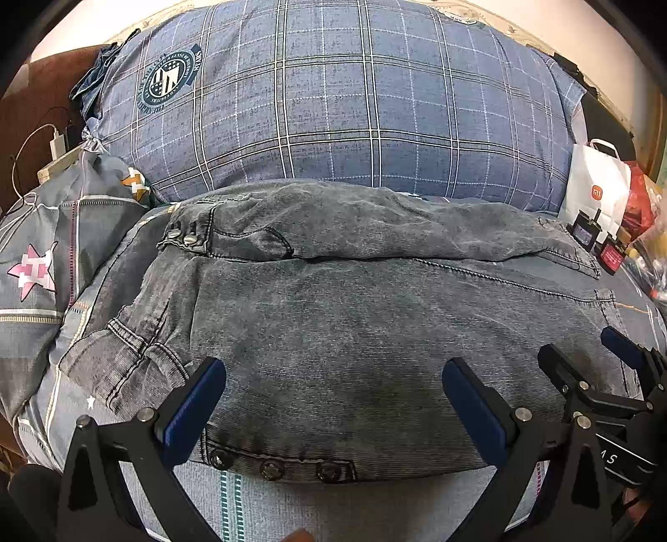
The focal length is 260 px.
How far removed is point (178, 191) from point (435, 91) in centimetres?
53.9

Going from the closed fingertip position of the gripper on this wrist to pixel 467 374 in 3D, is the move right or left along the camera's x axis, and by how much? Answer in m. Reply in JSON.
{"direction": "right", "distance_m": 0.055}

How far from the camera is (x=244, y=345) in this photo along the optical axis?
0.17m

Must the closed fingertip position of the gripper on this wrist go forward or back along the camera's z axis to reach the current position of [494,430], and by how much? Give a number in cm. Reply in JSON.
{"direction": "back", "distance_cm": 7.0}

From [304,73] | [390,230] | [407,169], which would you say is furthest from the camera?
[407,169]

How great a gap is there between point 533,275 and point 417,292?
0.17 m

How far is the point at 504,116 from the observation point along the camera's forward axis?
365 millimetres

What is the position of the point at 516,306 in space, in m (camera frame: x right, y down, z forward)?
(0.169, 0.020, 0.190)

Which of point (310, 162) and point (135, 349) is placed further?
point (310, 162)

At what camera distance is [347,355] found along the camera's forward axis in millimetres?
170

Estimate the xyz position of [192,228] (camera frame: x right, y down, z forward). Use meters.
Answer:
(-0.151, -0.061, 0.242)

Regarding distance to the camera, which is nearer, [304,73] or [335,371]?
[335,371]

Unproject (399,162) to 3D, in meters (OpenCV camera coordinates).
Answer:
(0.125, -0.227, 0.424)

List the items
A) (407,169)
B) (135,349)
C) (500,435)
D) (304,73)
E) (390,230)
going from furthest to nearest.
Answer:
(407,169), (304,73), (390,230), (135,349), (500,435)

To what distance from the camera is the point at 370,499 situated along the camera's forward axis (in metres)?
0.11

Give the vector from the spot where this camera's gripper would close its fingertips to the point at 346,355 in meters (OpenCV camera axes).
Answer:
(0.010, 0.013, 0.039)

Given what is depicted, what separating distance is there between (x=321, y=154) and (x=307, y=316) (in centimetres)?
33.5

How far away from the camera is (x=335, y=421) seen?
0.14 metres

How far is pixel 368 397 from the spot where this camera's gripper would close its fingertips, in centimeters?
4.8

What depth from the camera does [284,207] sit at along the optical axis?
238mm

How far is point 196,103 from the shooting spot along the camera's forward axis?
334 mm

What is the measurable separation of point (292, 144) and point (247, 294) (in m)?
0.32

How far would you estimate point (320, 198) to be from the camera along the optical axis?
24.4 centimetres

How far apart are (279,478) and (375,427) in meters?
0.07

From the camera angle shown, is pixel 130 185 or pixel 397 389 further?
pixel 130 185

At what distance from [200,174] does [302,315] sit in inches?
15.34

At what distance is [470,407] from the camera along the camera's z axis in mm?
79
